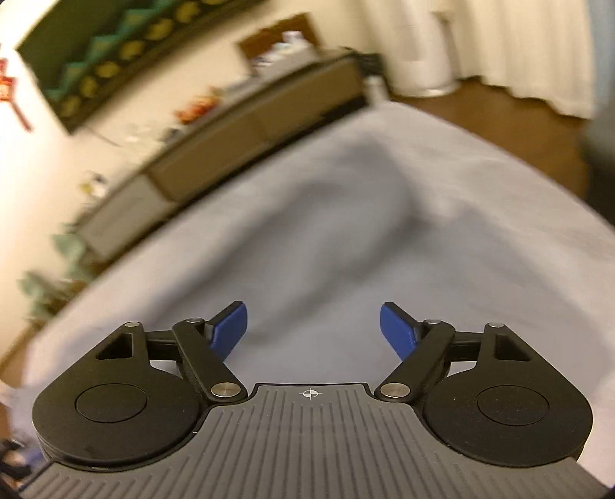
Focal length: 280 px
From the lens, the surface at (264, 90) is about 1.21 m away.
The nearer to the camera, of the surface at (78, 281) and the surface at (153, 26), is the surface at (153, 26).
The estimated depth of the surface at (304, 56) from the camera is 1.16 m.
